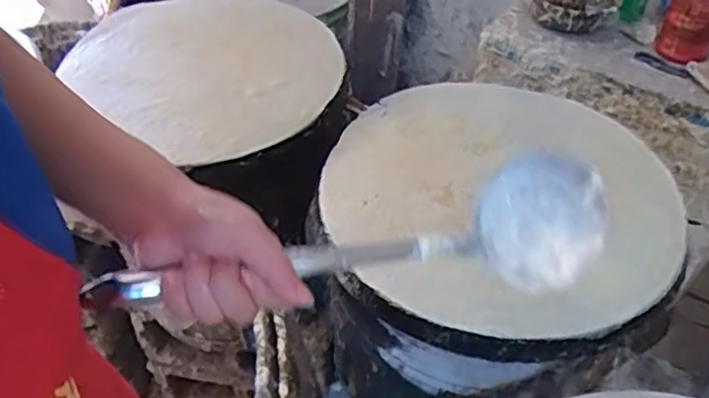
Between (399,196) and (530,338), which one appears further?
(399,196)

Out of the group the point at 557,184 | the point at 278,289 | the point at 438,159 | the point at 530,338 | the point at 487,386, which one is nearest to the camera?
the point at 278,289

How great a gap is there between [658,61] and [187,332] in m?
0.835

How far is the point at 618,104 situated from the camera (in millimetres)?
930

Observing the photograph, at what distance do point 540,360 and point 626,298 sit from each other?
10.2 centimetres

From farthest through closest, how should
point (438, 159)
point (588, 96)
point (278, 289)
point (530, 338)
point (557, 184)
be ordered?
point (588, 96) > point (438, 159) > point (530, 338) > point (557, 184) > point (278, 289)

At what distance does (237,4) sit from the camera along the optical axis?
1002 mm

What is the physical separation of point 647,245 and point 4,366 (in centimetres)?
57.5

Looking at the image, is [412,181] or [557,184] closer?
[557,184]

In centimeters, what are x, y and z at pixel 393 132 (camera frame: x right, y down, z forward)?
(4.7, -8.0, 79.3)

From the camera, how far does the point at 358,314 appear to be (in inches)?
28.12

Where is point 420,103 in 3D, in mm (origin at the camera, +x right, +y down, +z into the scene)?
(84, -122, 841)

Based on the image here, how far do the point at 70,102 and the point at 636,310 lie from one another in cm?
51.8

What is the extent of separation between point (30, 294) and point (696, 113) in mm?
849

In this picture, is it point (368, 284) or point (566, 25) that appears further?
point (566, 25)

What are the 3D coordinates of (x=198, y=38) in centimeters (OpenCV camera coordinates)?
(-22.3, -23.0, 94.4)

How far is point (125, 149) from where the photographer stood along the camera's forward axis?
41.9cm

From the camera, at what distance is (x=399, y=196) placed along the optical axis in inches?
28.28

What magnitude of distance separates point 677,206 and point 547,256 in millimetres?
325

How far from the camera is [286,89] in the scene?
870 millimetres

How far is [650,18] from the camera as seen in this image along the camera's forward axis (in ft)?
3.442

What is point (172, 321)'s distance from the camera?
108.1 centimetres

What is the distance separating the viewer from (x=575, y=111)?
82.8cm
